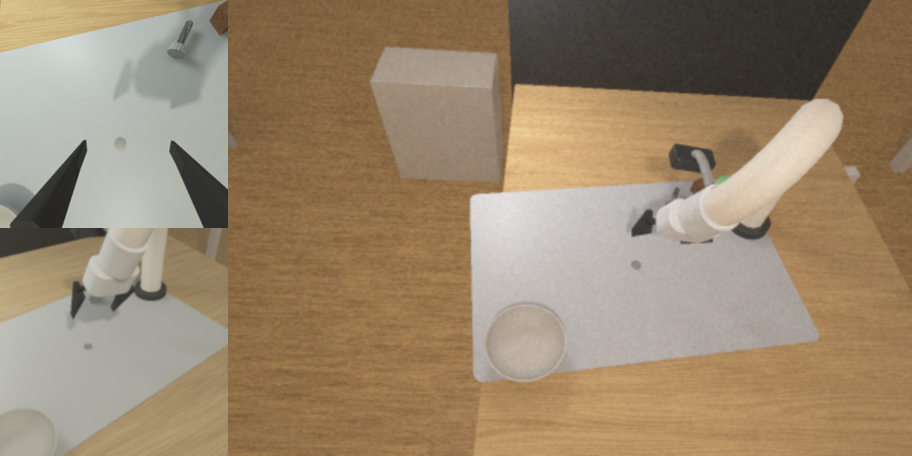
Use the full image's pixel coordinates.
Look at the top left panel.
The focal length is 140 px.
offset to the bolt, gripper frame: 0.077m right, then 0.106m up, then 0.092m forward.
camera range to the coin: 0.235m.
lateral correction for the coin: Left.
